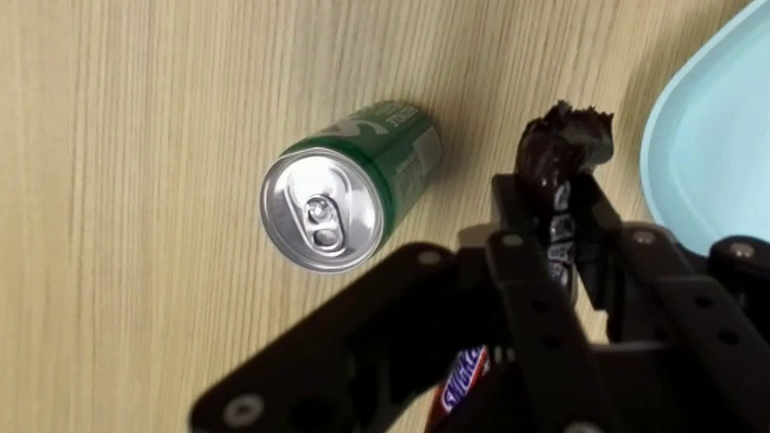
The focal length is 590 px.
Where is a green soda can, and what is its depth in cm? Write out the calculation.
Pixel: (345, 187)
Endpoints: (300, 141), (401, 220)
Size in the image = √((401 - 300)² + (220 - 141)²) = 128 px
Physical size ≈ 5.2 cm
Depth = focal length · physical size / size in the image = 590 · 5.2 / 128 = 24.0 cm
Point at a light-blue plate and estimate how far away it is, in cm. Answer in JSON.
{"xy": [728, 180], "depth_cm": 29.3}
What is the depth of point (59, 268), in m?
0.414
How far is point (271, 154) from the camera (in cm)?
35.3
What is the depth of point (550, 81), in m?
0.305
